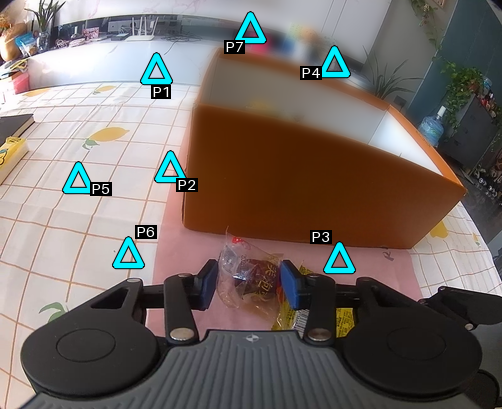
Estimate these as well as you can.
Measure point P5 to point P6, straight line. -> Measured in 3D, the distance from point P5 to point P6 is 12 centimetres.
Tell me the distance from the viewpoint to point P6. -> Point P6 is at a depth of 17 centimetres.
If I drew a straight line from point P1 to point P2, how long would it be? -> In the real scene, point P1 and point P2 are separated by 147 centimetres, point to point.
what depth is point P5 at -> The photo places point P5 at a depth of 21 centimetres.
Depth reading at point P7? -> The distance from the camera to point P7 is 138 centimetres.
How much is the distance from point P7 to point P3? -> Taking depth into account, point P7 and point P3 are 185 centimetres apart.
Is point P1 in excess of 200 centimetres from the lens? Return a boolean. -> false
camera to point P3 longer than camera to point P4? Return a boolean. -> false
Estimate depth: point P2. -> Point P2 lies at roughly 25 centimetres from the camera.
